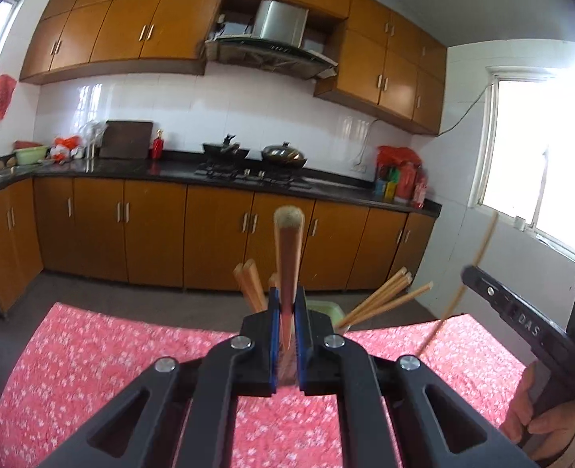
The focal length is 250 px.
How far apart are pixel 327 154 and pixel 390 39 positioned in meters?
1.157

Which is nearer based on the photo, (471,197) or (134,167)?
(134,167)

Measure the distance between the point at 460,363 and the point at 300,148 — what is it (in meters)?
1.786

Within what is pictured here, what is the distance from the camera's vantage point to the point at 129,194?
1137 millimetres

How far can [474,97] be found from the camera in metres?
1.339

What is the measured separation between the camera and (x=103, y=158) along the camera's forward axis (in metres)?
1.382

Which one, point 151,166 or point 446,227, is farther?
point 446,227

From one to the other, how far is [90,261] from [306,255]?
1442 mm

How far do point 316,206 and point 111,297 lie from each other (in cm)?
142.1

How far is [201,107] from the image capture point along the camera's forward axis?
5.121ft

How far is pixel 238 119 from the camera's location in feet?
5.478

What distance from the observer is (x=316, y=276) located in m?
1.686

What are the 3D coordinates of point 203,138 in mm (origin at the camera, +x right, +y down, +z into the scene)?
(-625, -709, 1649)

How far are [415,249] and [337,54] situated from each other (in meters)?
1.650

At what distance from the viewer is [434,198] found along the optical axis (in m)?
1.853

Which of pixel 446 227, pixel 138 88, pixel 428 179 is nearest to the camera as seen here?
pixel 138 88

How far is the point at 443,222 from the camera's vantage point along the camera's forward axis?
174.8cm

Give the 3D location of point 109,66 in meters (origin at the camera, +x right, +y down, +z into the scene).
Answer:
(-1.210, -1.139, 1.027)

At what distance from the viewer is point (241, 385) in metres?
0.064

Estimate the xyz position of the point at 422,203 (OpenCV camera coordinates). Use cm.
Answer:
(111.2, -25.5, 179.4)

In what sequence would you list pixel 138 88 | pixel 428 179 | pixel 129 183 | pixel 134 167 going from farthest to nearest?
1. pixel 428 179
2. pixel 138 88
3. pixel 134 167
4. pixel 129 183

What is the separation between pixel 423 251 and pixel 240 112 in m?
1.884
